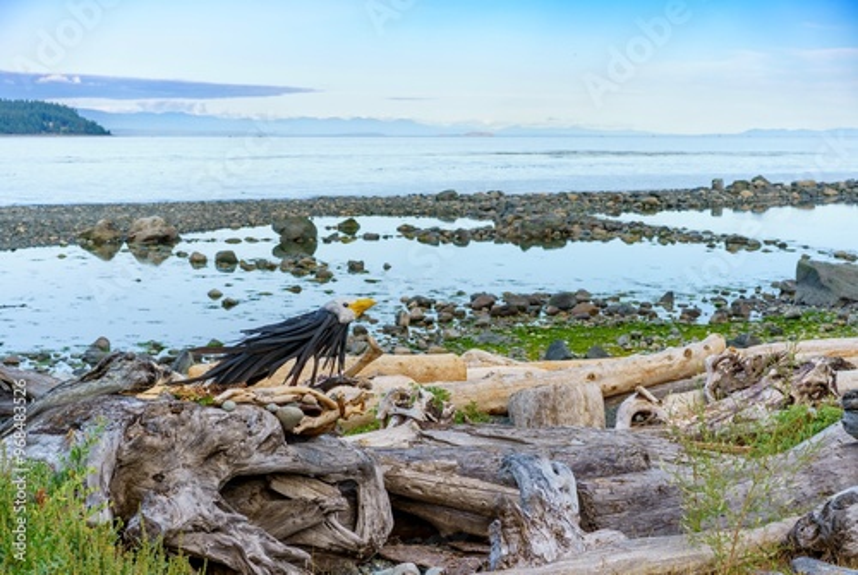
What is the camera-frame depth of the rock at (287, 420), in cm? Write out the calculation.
Opposite edges: (274, 414), (304, 414)
True span across the line of sight ≈ 21.9 cm
Span in pixels = 304 - 274 = 30 px
Focal length ≈ 1070 px
Distance = focal length · true span / span in pixels = 1070 · 21.9 / 30 = 781.1 cm
